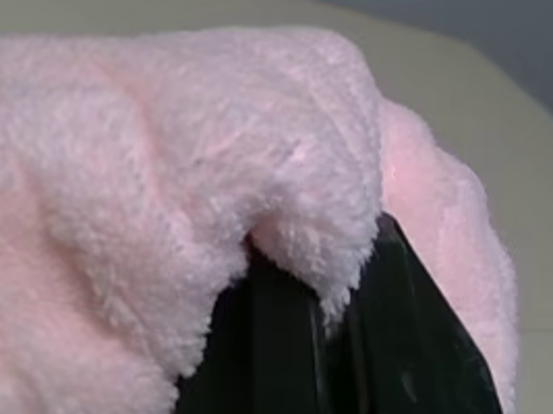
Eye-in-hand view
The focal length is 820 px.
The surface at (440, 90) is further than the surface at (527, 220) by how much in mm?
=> Approximately 223 millimeters.
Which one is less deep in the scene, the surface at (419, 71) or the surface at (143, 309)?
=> The surface at (143, 309) is the nearer one.
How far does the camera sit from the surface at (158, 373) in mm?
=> Maybe 92 millimeters.
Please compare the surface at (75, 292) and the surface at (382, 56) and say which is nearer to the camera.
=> Should be the surface at (75, 292).
